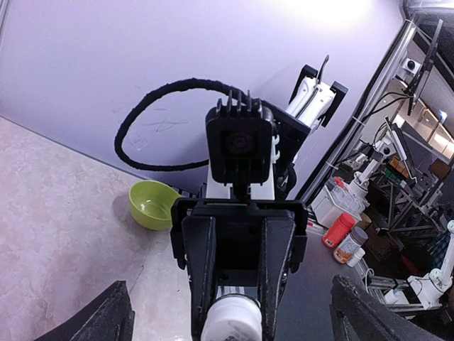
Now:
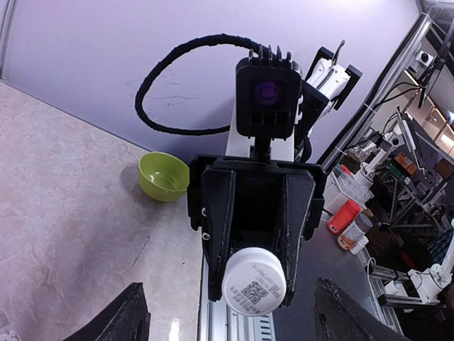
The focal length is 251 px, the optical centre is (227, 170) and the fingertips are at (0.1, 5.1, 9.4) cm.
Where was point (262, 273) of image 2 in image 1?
[237, 328]
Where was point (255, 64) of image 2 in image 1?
[223, 116]
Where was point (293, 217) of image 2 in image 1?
[272, 263]
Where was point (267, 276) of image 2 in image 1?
[242, 331]
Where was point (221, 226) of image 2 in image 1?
[201, 276]
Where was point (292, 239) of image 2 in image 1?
[271, 286]
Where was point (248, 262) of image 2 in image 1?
[223, 319]
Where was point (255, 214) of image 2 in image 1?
[237, 256]
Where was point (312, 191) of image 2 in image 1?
[291, 233]
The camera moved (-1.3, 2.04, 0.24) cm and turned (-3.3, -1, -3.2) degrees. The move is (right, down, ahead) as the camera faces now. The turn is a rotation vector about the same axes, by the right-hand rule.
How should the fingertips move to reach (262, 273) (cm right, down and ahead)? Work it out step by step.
In image 1: (237, 328)
Lens distortion: too large to triangulate
Estimated depth ≈ 9.6 cm
Right of the camera ≈ 1.4 cm
Down from the camera ≈ 4.2 cm
From the fingertips = (right, down, depth) - fingertips = (1.4, 4.2, 9.6) - (0.1, 5.1, 9.4) = (1.3, -0.9, 0.2) cm
If I closed now, would that point be between the fingertips? maybe
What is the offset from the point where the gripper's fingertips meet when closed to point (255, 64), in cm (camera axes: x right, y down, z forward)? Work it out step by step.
In image 1: (223, 116)
Lens distortion: too large to triangulate
Estimated depth ≈ 12.5 cm
Right of the camera ≈ 1.4 cm
Down from the camera ≈ -5.7 cm
From the fingertips = (right, down, depth) - fingertips = (1.4, -5.7, 12.5) - (0.1, 5.1, 9.4) = (1.3, -10.8, 3.1) cm
If I closed now, would that point be between the fingertips? no
